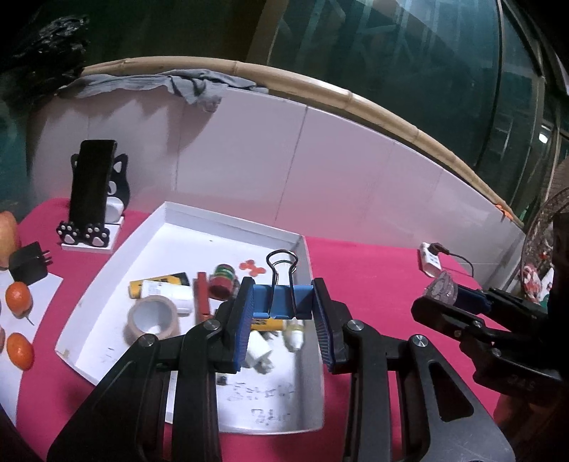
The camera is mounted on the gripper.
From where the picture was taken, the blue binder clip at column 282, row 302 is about 109 millimeters away.
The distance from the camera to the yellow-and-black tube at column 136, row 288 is 216 millimeters.
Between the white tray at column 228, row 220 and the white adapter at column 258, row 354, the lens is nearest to the white adapter.
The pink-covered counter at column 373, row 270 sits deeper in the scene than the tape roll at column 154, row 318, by 235 millimeters.
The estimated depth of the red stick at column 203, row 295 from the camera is 236 millimeters.
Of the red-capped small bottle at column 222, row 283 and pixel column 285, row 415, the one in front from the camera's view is pixel column 285, row 415.
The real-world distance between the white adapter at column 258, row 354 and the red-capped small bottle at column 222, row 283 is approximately 98 millimeters.
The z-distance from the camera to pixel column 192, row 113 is 289 millimeters.
